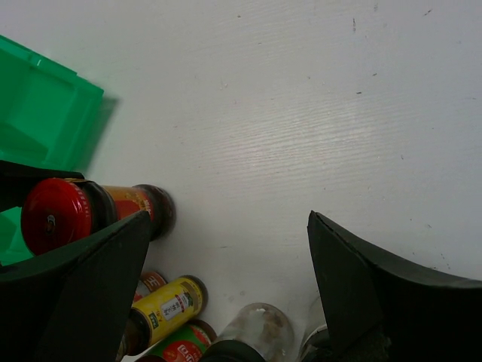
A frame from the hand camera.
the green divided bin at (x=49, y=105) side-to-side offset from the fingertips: 26.4 centimeters left
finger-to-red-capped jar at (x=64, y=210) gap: 14.5 centimeters
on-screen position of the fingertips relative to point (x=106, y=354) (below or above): above
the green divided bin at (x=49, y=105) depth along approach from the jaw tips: 26.1 centimeters
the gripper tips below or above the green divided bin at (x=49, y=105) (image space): below
